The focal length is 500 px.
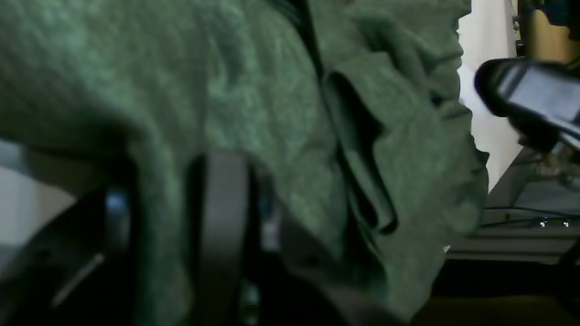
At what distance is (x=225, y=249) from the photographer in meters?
0.092

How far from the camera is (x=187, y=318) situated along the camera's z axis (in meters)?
0.092

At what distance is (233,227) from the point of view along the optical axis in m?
0.092

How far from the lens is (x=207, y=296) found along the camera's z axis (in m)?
0.092

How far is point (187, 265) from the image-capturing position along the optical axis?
0.093m
